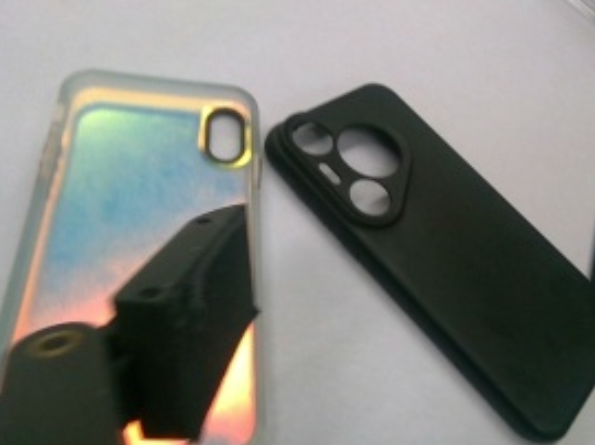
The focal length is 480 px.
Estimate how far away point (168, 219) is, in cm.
17.5
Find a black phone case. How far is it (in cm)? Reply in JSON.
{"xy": [468, 267], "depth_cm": 19.4}
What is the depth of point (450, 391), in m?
0.17
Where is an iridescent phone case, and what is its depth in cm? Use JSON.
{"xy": [137, 172], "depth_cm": 18.1}
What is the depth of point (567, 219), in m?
0.24
